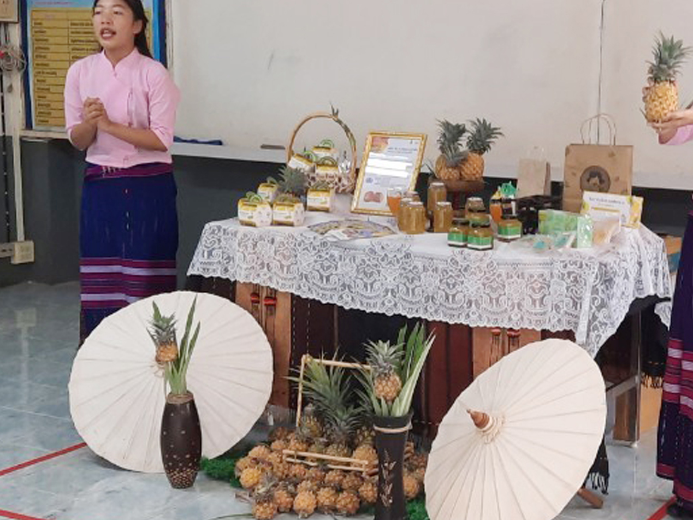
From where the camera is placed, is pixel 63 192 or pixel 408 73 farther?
pixel 63 192

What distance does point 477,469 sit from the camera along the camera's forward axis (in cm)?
353

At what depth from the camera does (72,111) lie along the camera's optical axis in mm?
5128

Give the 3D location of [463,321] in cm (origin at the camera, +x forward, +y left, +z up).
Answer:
(406, -40, -21)

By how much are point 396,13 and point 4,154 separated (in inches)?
117

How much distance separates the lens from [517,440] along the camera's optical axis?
350 cm

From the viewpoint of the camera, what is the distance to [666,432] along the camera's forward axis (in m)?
4.04

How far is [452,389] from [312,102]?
9.56 feet

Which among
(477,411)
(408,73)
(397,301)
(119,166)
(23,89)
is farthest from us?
(23,89)

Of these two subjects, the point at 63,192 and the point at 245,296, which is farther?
the point at 63,192

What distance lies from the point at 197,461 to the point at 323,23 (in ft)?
10.3

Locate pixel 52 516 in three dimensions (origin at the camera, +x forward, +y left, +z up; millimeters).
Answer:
(4031, 969, -848)

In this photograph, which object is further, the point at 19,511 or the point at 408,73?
the point at 408,73

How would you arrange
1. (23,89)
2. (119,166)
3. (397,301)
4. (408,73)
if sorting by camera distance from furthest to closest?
(23,89) → (408,73) → (119,166) → (397,301)

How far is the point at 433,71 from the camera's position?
6.29 m

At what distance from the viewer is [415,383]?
4065 mm

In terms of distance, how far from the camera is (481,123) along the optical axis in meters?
4.56

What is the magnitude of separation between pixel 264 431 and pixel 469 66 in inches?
92.4

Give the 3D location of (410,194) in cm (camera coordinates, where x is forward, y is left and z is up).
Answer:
(451, -24, 25)

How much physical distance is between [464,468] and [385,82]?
3294 millimetres

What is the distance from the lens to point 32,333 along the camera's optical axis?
6.64 m

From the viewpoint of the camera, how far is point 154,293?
5.18 m

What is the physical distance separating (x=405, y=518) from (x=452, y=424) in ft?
1.22
